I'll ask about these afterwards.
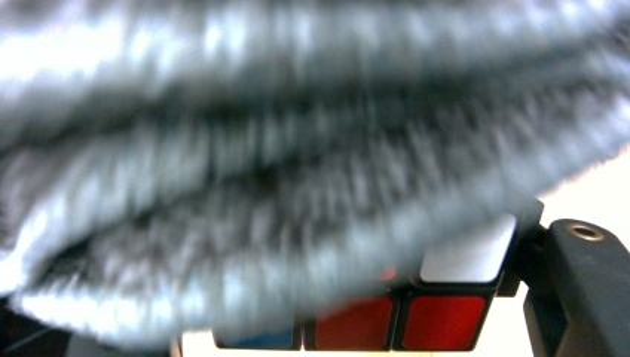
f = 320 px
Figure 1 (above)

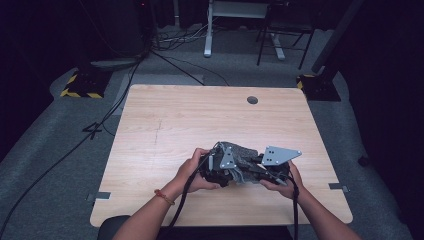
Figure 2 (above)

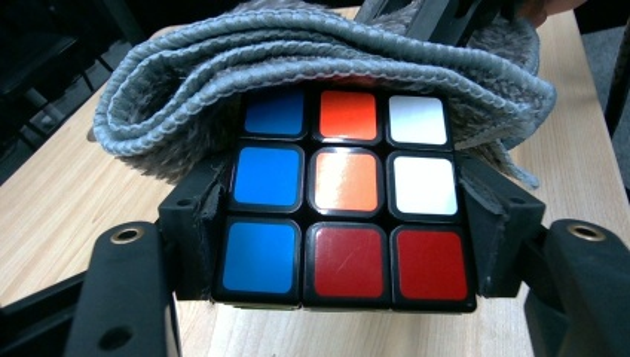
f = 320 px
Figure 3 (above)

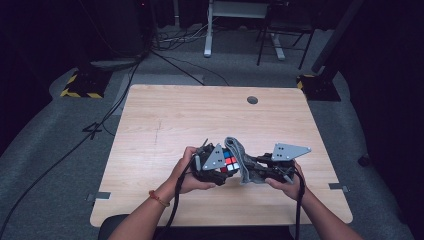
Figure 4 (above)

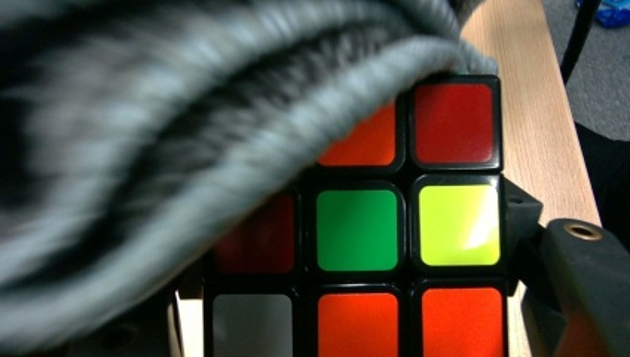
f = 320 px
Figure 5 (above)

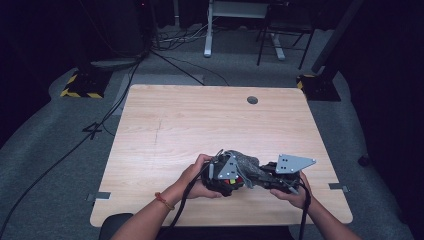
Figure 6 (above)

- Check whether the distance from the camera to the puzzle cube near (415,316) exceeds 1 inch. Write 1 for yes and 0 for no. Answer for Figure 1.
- 1
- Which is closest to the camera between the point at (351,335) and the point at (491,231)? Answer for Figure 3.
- The point at (491,231)
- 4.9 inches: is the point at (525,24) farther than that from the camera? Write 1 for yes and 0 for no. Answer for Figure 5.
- 1
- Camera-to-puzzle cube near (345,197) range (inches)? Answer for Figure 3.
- 3.2 inches
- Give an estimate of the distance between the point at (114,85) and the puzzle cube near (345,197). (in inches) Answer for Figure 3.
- 3.0 inches
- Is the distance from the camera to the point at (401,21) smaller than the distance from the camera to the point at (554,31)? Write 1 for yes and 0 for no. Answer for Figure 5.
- 1
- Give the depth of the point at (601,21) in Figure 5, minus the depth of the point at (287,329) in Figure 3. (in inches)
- 32.9 inches
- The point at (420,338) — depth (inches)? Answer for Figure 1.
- 2.9 inches
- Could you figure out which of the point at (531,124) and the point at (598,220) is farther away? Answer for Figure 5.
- The point at (531,124)
